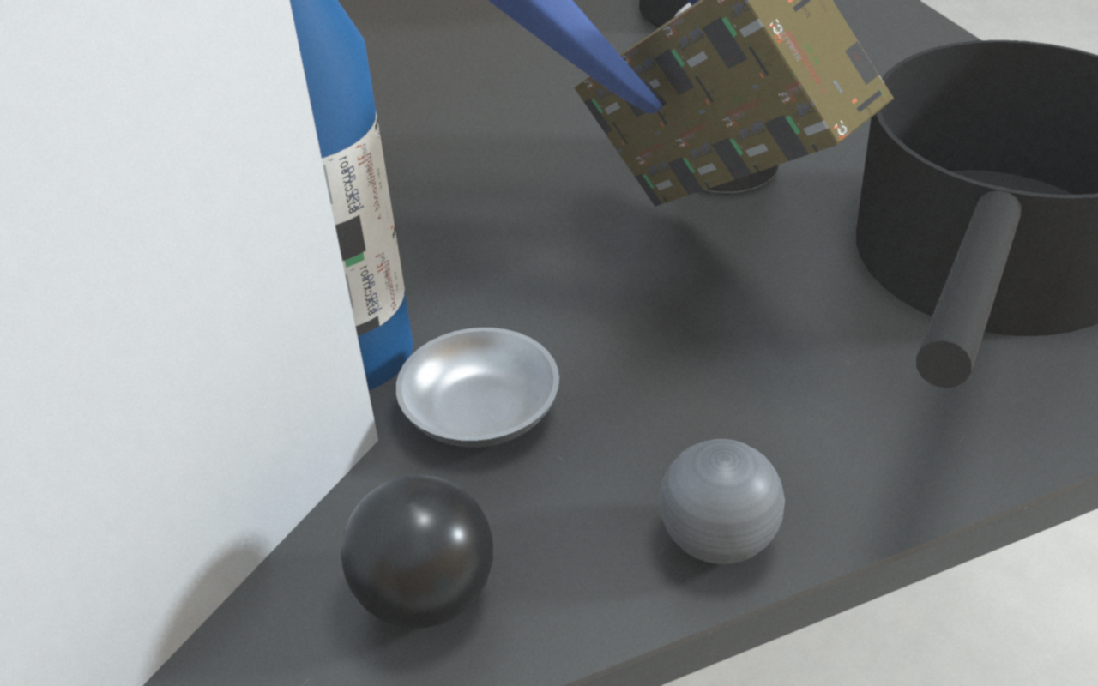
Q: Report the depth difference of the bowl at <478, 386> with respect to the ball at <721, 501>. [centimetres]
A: Approximately 12.7 centimeters.
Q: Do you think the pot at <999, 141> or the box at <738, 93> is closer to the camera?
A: The box.
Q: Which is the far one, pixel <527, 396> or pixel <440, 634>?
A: Pixel <527, 396>.
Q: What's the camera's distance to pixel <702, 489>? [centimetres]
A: Approximately 50.6 centimeters.
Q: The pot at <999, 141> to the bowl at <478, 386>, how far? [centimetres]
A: Approximately 38.3 centimeters.
